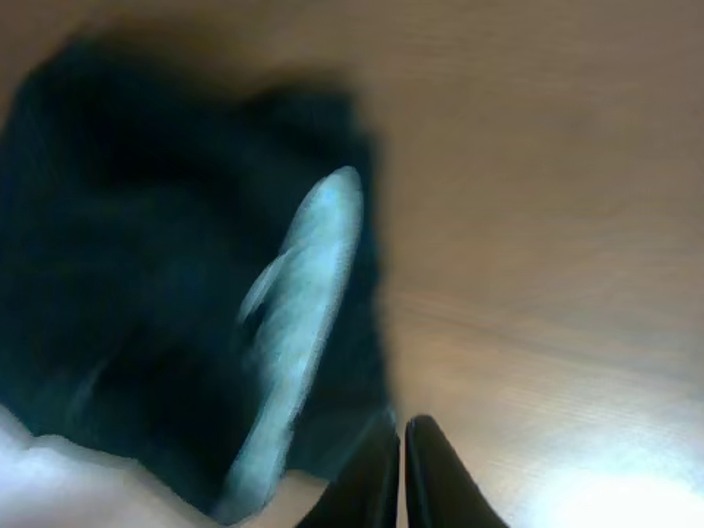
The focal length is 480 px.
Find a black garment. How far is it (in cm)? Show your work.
Location: (148, 181)
Endpoints: (150, 469), (226, 104)
Apparent size = sqrt((226 - 150)^2 + (469 - 104)^2) = 373 px
Physical size ≈ 26.4 cm
Distance from the camera = focal length * physical size / apparent size = 480 * 26.4 / 373 = 34.0 cm
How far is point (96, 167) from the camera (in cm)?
35.1
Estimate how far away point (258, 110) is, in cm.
33.0
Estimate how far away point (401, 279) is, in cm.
32.0
